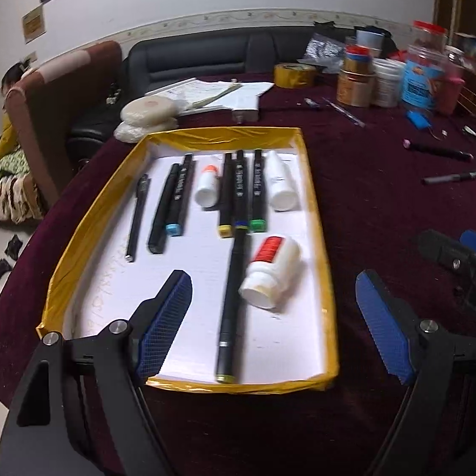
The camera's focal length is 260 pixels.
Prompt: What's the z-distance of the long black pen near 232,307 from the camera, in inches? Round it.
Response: 7 in

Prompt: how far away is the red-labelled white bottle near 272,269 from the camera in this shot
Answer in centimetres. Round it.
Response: 19 cm

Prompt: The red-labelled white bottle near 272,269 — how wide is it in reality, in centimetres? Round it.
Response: 4 cm

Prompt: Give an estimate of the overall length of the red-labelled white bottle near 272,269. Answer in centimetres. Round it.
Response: 6 cm

